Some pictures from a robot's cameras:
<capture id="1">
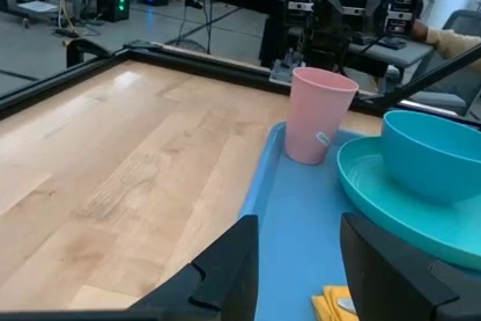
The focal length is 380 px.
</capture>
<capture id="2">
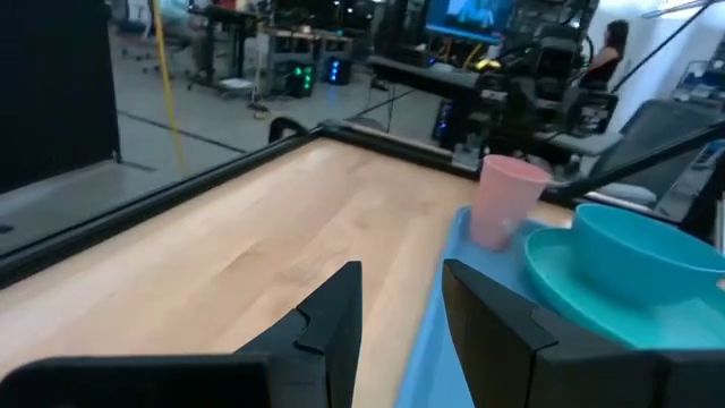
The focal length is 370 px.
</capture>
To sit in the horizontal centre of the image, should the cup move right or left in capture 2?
Left

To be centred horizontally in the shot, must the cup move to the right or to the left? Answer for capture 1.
Left

